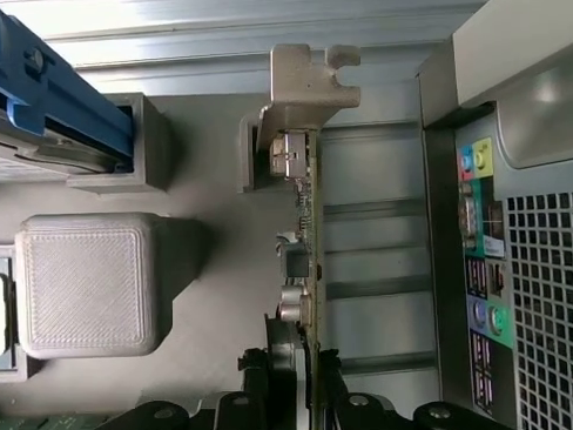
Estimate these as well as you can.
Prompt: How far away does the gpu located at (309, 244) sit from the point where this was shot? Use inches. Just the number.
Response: 6.1

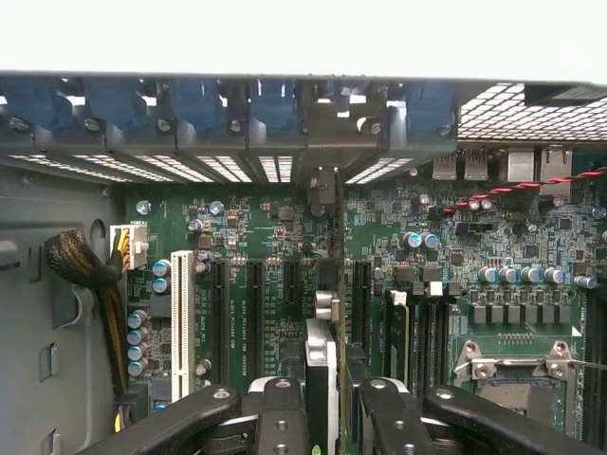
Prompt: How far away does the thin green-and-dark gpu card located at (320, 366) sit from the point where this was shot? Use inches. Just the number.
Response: 5.1

